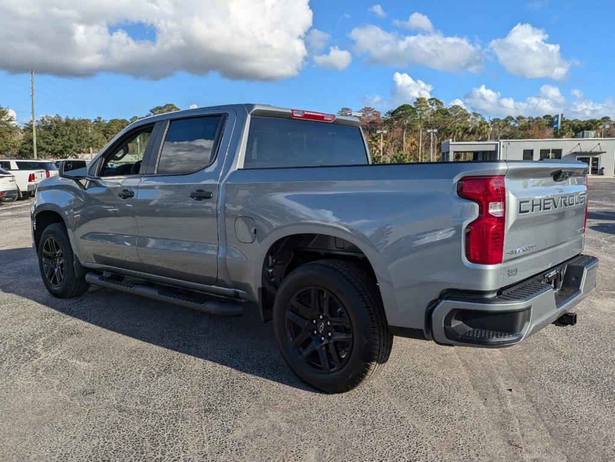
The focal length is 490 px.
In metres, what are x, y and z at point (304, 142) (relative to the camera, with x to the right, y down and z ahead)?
(-0.03, -0.78, 4.31)

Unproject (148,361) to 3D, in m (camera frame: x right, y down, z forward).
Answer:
(-1.24, 1.02, 3.82)

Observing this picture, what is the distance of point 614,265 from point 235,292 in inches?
233

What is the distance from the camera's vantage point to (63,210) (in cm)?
521

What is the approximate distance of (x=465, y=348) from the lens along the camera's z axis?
410 cm

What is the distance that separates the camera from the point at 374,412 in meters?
3.02

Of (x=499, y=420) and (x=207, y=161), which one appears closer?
(x=499, y=420)

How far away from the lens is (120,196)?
450 cm

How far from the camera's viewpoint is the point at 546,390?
327 centimetres

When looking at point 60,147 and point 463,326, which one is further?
point 60,147

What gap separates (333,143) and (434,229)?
7.27ft

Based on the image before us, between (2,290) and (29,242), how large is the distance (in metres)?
4.06

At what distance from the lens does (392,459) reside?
253 centimetres

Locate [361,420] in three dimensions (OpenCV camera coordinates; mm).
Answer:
(322, 1135, 2926)

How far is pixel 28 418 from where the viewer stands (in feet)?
9.86

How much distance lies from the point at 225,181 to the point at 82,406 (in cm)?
179

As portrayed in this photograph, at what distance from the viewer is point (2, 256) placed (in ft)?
26.7

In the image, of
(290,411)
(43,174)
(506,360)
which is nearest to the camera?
(290,411)

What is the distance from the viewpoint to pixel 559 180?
10.4 feet

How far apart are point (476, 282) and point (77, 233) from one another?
13.5 ft

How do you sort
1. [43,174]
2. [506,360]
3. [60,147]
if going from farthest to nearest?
1. [60,147]
2. [43,174]
3. [506,360]

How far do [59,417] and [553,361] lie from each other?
3.47 metres

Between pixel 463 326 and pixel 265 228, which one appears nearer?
pixel 463 326
